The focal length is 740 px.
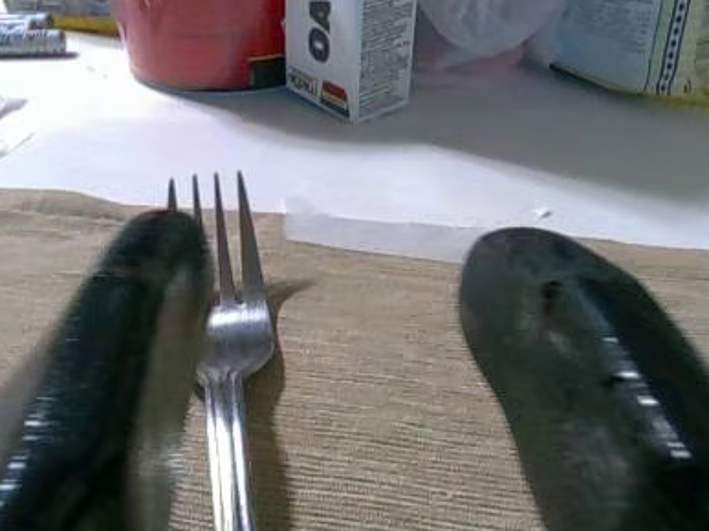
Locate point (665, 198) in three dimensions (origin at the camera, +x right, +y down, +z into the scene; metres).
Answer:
(0.099, -0.022, 0.242)

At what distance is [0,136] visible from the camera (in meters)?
0.280

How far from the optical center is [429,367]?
0.558 ft

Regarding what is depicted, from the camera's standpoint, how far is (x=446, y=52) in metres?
0.314

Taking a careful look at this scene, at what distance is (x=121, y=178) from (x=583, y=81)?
0.694 feet

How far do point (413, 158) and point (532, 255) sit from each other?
7.00 inches

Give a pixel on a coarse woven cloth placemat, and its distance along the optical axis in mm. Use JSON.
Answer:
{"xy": [431, 508], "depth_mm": 137}

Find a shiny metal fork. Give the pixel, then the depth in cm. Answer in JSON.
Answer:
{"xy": [229, 376], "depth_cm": 16.2}

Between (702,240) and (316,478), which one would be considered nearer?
(316,478)

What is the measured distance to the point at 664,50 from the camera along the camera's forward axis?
0.963 ft

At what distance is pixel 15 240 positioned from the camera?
212 millimetres

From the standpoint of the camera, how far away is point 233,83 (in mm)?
324

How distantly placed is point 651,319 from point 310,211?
0.533 feet

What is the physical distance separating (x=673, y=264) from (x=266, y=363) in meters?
0.116

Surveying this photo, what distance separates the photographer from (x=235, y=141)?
27.9 cm

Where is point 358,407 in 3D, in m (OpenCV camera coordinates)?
(0.000, 0.030, 0.158)

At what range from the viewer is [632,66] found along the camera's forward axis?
0.998 feet

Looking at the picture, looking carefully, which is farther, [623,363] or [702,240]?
[702,240]

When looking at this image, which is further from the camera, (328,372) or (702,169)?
(702,169)
